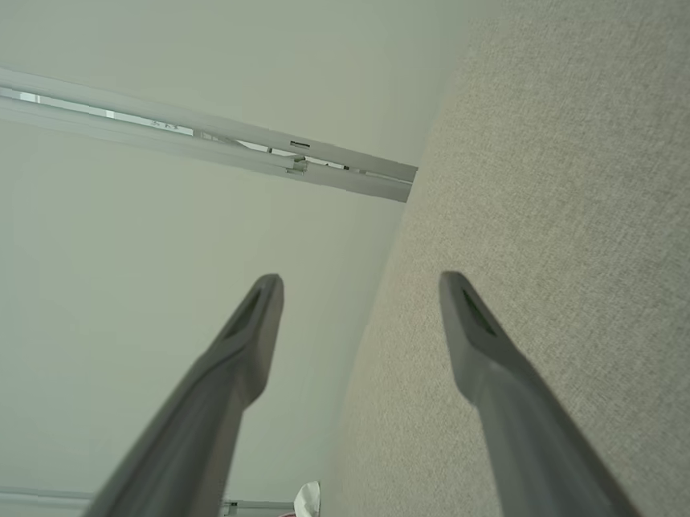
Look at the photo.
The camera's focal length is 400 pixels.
Input: Straight-line distance, pixel (193,47) to pixel (393,505)? Give it in millimeters.
Output: About 688 mm
Input: How far away from the viewer does pixel (193,47) sit? Give it in millimeters.
Output: About 631 mm
Input: Depth order question: does pixel (393,505) come after pixel (663,273) going away from the camera?
Output: Yep
Input: How far is pixel (83,141) to pixel (283,244)? Give it in millimeters.
Output: About 393 mm
Input: Report the depth value at pixel (26,490). Give it in millimeters.
Output: About 1026 mm
Input: Less than 500 mm from the camera: is that where pixel (217,281) is?
Output: Nope
Input: What distance is pixel (283,244) from the camera at? Give it in millimeters.
Output: About 792 mm
Input: How much is the distance from pixel (663,273) to pixel (26,490)? Give it in millimeters.
Output: About 1447 mm
